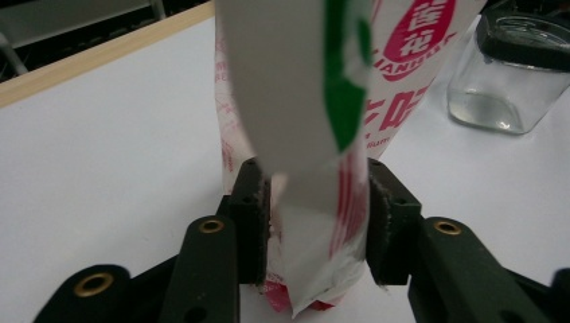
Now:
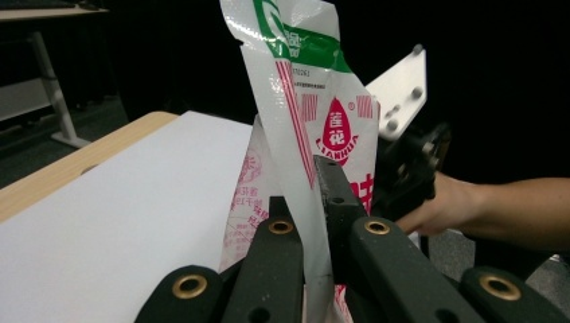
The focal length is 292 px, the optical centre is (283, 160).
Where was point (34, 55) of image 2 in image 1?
out of view
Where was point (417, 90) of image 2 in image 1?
out of view
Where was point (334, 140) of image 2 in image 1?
moved
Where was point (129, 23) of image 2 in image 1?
out of view
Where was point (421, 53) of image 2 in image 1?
out of view
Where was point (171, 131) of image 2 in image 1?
out of view
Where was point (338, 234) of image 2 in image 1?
on the gripper
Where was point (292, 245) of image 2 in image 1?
on the gripper
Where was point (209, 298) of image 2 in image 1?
on the gripper
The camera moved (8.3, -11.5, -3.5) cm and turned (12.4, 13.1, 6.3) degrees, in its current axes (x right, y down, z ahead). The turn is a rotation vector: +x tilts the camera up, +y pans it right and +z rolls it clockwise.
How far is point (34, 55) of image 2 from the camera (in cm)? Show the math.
Same point in image 1: out of view, so can't triangulate
Estimated depth ≈ 146.7 cm
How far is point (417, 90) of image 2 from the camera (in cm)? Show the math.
Same point in image 1: out of view, so can't triangulate
Estimated depth ≈ 19.7 cm
